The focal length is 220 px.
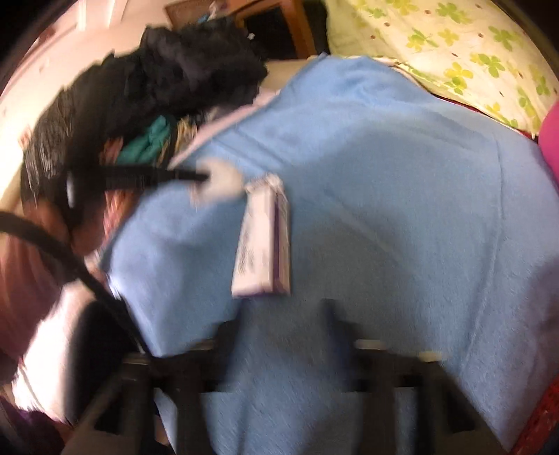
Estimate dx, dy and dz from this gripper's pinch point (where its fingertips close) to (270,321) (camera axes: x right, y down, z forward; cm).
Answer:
(-1.0, 1.6, 1.5)

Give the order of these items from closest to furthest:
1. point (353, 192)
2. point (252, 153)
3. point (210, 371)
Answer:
point (210, 371), point (353, 192), point (252, 153)

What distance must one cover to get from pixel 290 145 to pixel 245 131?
0.449 feet

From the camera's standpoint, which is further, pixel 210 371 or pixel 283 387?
pixel 283 387

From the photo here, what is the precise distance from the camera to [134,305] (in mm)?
192

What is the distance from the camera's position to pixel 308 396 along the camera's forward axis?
107 millimetres

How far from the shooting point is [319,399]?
0.104 metres

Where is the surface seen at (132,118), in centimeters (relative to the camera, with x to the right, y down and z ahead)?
(-40.2, -34.2, 38.9)

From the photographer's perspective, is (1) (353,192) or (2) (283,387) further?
(1) (353,192)

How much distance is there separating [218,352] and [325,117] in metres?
0.374

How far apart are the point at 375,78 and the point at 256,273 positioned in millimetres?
511

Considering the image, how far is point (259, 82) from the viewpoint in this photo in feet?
1.818

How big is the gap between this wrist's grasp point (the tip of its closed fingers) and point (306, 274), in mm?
37

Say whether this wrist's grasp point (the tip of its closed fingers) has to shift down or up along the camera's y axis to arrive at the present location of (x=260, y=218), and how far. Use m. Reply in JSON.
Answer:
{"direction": "up", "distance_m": 0.060}

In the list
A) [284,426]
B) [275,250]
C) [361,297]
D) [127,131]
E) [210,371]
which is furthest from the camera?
[127,131]

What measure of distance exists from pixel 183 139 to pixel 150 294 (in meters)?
0.434

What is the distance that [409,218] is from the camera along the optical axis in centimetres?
15.9

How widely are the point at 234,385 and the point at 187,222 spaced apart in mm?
187

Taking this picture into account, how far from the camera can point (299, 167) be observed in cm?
24.1

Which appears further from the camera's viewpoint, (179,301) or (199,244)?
(199,244)

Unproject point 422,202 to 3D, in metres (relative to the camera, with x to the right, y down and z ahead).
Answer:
(0.129, -0.041, 0.165)

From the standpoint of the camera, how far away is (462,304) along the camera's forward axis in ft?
0.346

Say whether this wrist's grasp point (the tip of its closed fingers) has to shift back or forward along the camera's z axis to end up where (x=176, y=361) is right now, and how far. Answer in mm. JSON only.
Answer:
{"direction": "back", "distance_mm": 62}

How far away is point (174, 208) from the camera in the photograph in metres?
0.267

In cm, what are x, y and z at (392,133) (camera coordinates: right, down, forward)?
(15.5, -16.0, 24.5)

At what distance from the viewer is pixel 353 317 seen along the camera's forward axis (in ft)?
0.425

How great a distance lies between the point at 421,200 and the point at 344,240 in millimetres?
89
